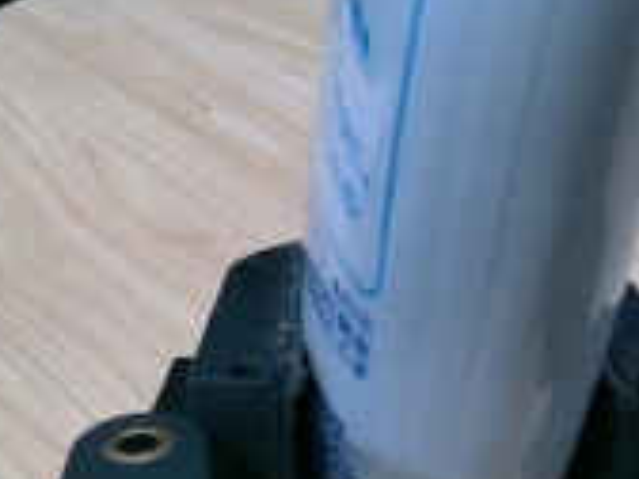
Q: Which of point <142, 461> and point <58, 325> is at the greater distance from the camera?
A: Point <58, 325> is the more distant one.
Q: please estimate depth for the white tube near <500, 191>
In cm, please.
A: That's 5.8 cm.
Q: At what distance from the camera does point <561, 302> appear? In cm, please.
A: About 6.3 cm.
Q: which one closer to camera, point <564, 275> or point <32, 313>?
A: Closer: point <564, 275>
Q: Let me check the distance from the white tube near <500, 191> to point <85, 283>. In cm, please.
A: roughly 30.0 cm
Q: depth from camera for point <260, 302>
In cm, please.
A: The depth is 8.9 cm.
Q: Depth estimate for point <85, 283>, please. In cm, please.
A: Approximately 33.7 cm.
